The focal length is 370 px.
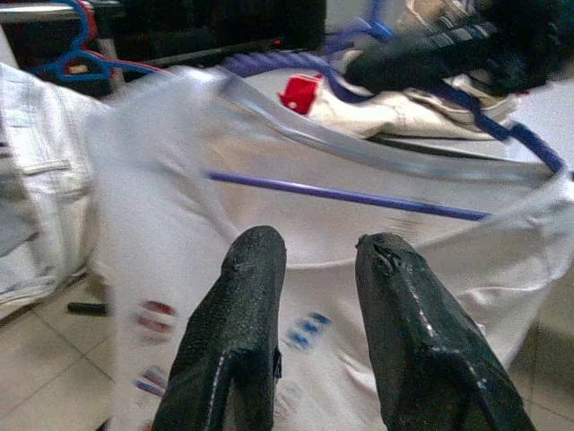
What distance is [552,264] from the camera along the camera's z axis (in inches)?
10.53

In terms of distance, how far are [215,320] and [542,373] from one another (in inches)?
46.16

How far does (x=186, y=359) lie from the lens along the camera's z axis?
0.062m

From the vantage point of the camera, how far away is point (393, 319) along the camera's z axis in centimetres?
6.9

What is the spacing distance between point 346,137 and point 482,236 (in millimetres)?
122

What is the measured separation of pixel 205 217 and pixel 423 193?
0.534 feet

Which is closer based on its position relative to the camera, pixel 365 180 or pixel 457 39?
pixel 457 39

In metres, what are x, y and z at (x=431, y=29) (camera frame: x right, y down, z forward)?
(0.075, -0.098, 0.187)

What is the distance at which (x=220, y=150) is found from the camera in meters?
0.256

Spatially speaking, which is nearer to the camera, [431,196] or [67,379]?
[431,196]

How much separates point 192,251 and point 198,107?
0.397 feet

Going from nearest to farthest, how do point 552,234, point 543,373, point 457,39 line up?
1. point 457,39
2. point 552,234
3. point 543,373

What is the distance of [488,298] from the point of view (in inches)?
11.49

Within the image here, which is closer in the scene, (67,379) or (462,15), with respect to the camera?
(462,15)

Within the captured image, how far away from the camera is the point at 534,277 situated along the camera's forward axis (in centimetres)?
27.6

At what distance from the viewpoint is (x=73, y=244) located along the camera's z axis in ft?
1.687

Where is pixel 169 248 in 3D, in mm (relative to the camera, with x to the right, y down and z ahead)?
(-97, 26, 296)

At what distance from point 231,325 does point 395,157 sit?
0.686 feet

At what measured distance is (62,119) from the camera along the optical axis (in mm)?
480

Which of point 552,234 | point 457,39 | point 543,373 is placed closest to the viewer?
point 457,39

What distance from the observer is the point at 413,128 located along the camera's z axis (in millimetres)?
557

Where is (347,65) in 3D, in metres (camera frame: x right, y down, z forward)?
(0.033, -0.084, 0.199)

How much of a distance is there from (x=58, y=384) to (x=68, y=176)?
0.792 metres
